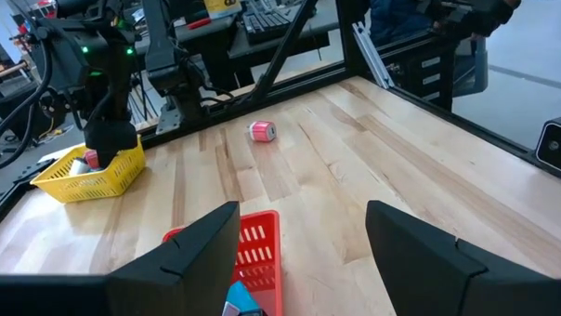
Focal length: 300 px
point x=374, y=167 or point x=187, y=113 nearer to camera
point x=374, y=167
Distance of point x=306, y=173 from the lens in cm? Just the number.
40.8
What is the distance between point x=374, y=167 and point x=189, y=77, measured point to point in cm? Just the number.
39.4
which one is more distant point x=358, y=240 or point x=248, y=175
point x=248, y=175
In terms of distance from the camera, by what margin does point x=189, y=77 exceed point x=59, y=249 in cm? Just the number.
17.7
Point x=59, y=249 from point x=306, y=173, distance in cm? Just the number.
35.3
